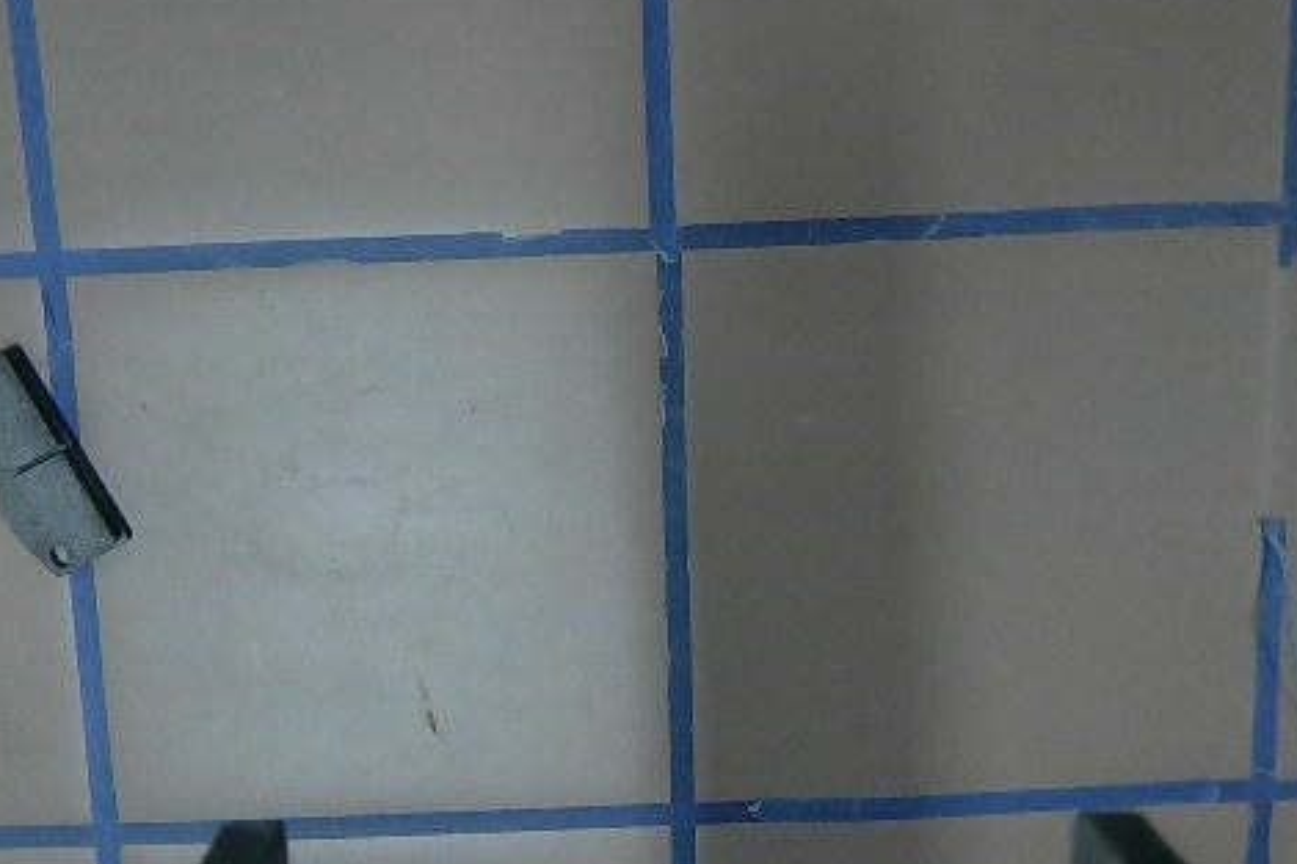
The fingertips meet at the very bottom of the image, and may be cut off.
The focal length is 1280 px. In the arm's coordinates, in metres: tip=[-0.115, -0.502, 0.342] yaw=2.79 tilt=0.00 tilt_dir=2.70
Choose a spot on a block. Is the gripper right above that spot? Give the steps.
Block: at (31, 465)
Going straight down, the gripper lands at: (607, 428)
Gap right in the picture ≈ -0.226 m
Gap up in the picture ≈ -0.009 m
Picture right, in the arm's axes = (cos(yaw), sin(yaw)) = (cos(2.79), sin(2.79)) = (-0.939, 0.344)
Picture up, in the arm's axes = (-sin(yaw), cos(yaw)) = (-0.344, -0.939)
Move = gap right × picture right + gap up × picture up = -0.226 × (-0.939, 0.344) + (-0.009) × (-0.344, -0.939) = (0.215, -0.069) m
Goal = tip + move = (-0.115, -0.502) + (0.215, -0.069) = (0.100, -0.571) m
Distance to move = √(0.215² + (-0.069)²) = 0.226 m
Lined up (within 0.02 m)? 0.226 ≥ 0.02, so no
